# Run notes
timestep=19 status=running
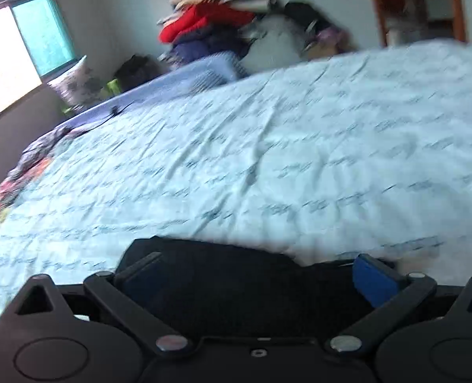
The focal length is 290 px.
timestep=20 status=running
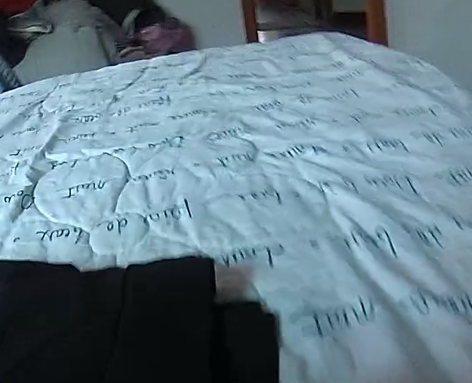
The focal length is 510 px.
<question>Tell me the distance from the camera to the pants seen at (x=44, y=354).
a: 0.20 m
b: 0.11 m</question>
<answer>a</answer>
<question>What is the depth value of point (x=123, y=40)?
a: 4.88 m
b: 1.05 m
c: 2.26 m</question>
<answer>c</answer>
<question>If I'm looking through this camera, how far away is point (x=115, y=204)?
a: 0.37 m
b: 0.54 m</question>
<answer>a</answer>
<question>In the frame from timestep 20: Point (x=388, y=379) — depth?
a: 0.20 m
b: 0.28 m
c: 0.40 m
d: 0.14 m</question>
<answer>a</answer>
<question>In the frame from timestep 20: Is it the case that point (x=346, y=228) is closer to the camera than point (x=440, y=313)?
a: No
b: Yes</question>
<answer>a</answer>
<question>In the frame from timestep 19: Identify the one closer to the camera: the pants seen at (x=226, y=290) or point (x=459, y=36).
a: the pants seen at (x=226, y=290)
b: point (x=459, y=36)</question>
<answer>a</answer>
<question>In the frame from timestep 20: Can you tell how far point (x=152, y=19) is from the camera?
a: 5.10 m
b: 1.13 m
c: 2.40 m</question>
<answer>c</answer>
